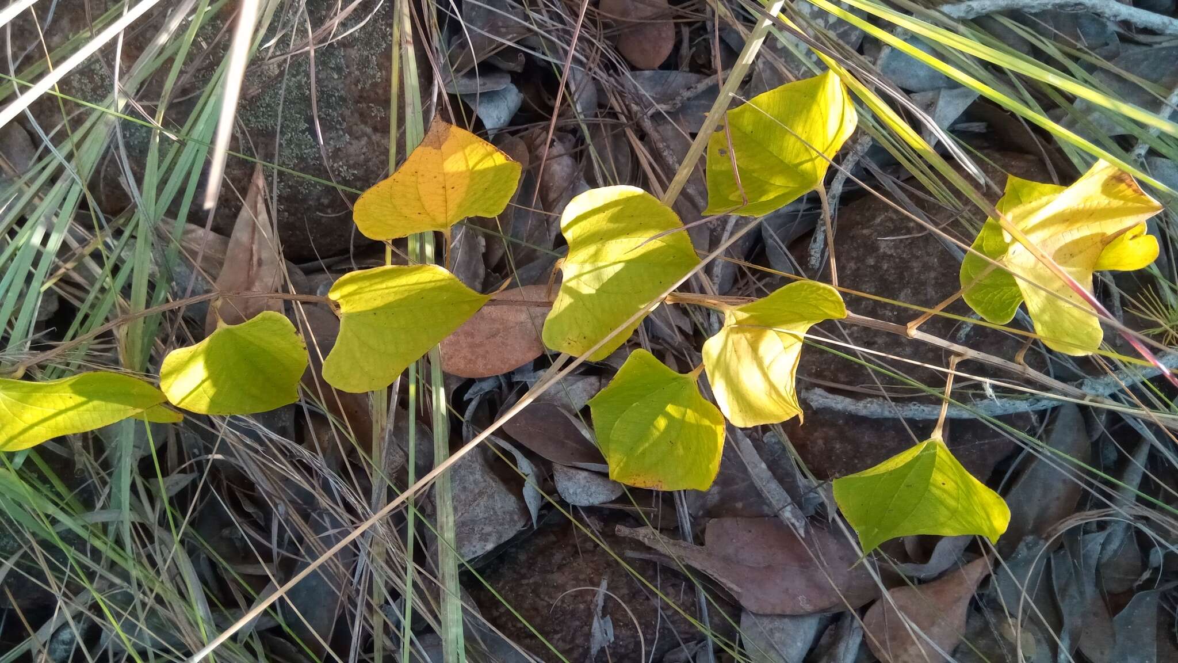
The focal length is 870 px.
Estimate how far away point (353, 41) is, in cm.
32.4
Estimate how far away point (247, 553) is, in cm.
32.7
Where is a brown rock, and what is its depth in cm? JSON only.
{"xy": [917, 282], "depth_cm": 33.3}
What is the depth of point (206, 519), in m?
0.33
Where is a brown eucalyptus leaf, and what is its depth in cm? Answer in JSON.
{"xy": [773, 565], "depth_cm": 32.5}
